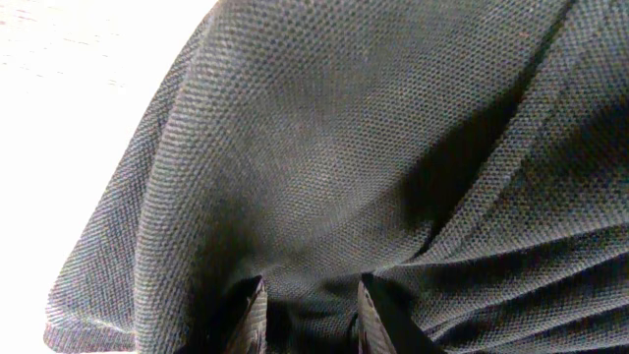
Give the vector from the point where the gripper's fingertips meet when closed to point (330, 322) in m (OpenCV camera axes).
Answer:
(0.006, 0.012, 0.006)

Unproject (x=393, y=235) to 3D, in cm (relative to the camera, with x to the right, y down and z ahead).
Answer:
(2.0, 1.4, 8.0)

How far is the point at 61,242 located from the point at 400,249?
0.097 metres

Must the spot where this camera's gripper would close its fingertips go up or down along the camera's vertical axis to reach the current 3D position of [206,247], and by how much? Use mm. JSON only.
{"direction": "up", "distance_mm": 19}

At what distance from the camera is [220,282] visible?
73mm

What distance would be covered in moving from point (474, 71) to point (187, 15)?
60 millimetres

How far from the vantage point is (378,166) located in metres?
0.072

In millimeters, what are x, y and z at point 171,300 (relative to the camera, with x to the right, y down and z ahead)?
(-29, 25, 65)

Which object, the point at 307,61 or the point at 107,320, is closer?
the point at 307,61

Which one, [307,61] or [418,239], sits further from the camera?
[418,239]

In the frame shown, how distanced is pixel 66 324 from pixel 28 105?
58 mm

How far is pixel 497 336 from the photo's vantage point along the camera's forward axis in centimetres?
9.7

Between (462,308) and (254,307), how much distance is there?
2.39 inches

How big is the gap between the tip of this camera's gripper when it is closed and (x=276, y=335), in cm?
2.2

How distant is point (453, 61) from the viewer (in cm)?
6.2

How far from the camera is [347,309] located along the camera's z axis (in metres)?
0.099

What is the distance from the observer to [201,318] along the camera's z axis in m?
0.070

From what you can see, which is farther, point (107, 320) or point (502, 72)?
point (107, 320)

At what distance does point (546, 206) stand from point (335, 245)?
0.163 feet

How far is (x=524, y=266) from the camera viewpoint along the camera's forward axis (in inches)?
3.39

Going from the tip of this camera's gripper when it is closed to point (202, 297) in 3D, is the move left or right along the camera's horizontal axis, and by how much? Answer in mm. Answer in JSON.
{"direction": "left", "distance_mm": 24}

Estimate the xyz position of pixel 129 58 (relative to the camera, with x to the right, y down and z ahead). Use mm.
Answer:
(-42, -27, 71)

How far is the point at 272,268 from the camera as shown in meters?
0.087

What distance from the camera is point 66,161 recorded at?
0.082 metres

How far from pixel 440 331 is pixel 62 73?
0.413 feet
